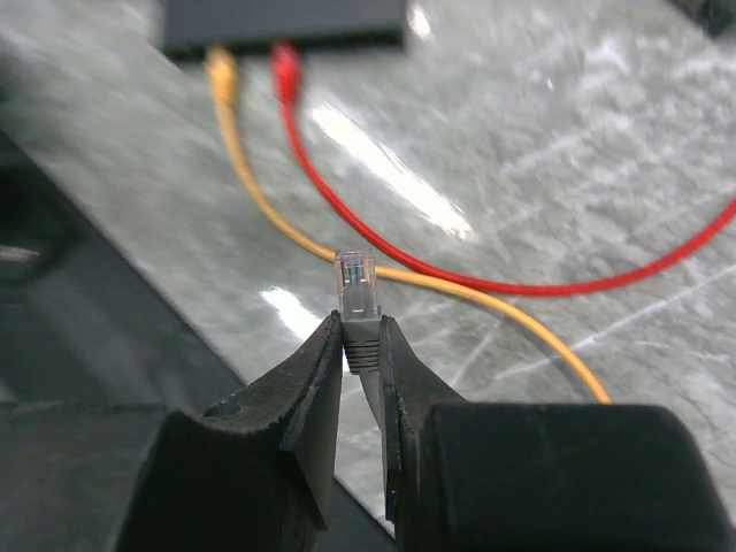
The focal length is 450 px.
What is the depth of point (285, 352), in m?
0.273
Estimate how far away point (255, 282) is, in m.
0.281
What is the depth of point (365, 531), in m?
0.251
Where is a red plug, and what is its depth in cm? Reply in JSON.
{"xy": [284, 58], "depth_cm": 27.7}
